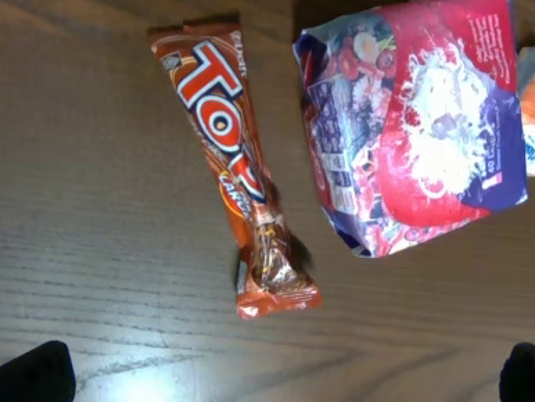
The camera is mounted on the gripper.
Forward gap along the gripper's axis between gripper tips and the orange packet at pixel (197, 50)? 17.6 centimeters.
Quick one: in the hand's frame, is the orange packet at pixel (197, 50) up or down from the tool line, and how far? 4.3 centimeters up.
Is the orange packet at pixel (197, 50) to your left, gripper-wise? Yes.
